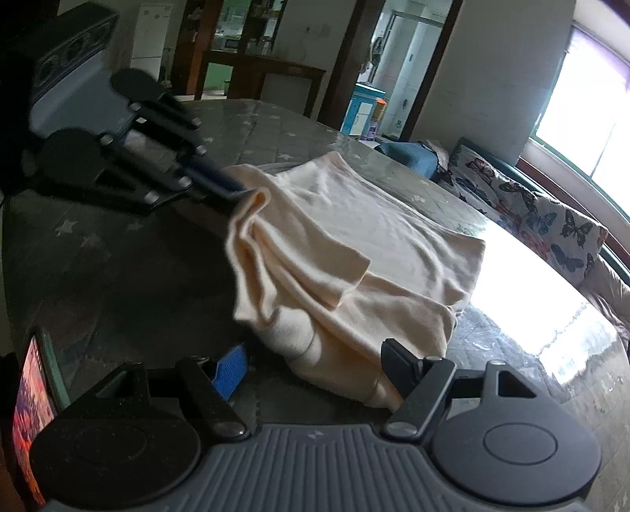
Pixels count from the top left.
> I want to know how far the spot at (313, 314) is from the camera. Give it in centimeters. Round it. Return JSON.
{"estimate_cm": 18}
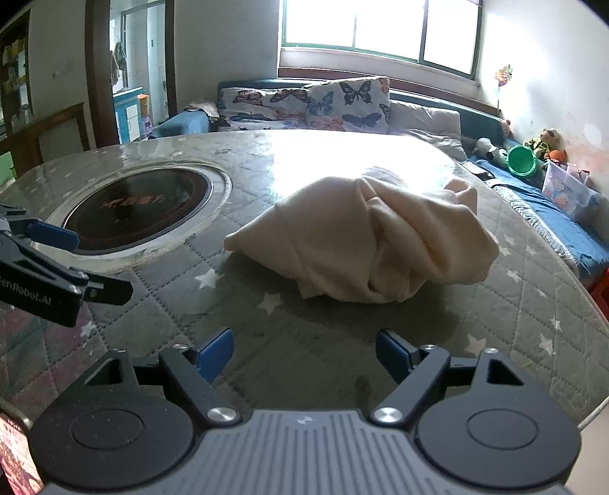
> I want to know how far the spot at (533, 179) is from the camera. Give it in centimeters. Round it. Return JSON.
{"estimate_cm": 141}
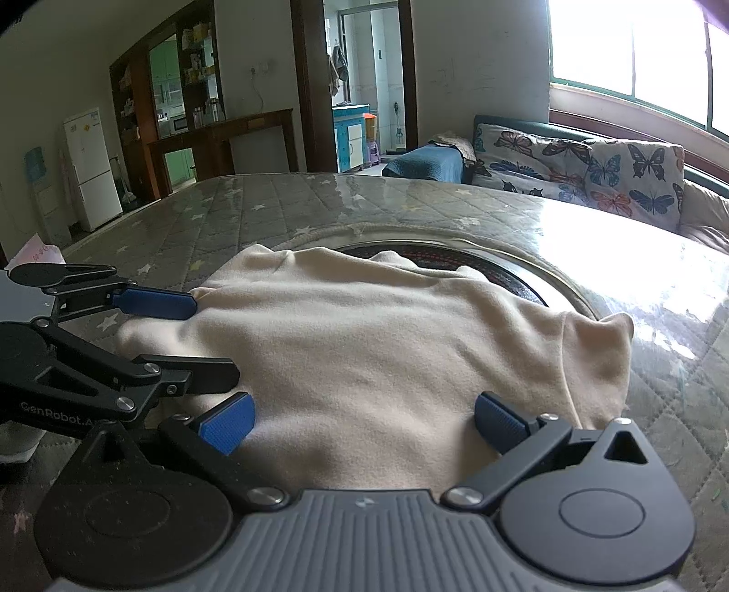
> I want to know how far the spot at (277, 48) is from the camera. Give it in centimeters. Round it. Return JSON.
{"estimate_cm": 182}
